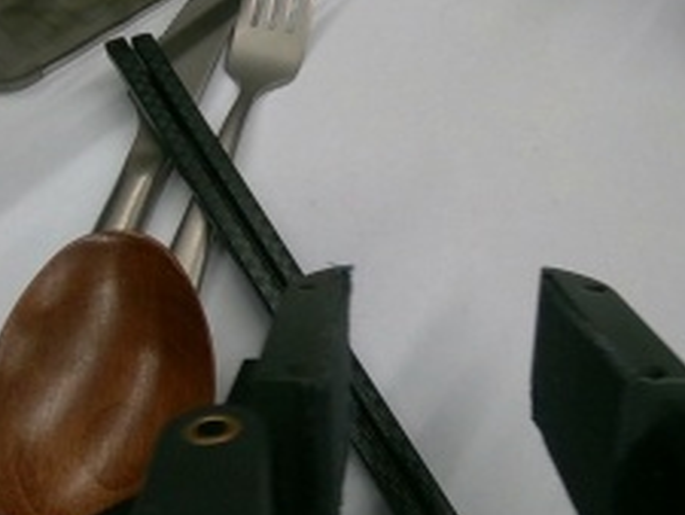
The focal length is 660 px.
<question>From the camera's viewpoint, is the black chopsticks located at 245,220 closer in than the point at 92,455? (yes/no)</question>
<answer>No.</answer>
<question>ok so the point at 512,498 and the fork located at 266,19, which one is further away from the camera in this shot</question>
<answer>The fork located at 266,19.</answer>
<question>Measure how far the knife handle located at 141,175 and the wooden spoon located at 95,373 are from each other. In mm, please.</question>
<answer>67 millimeters.</answer>
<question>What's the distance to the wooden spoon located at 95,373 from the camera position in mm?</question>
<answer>126 millimeters.</answer>
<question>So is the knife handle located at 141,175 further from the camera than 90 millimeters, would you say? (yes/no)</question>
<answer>Yes.</answer>
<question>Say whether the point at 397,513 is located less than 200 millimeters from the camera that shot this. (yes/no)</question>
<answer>Yes.</answer>
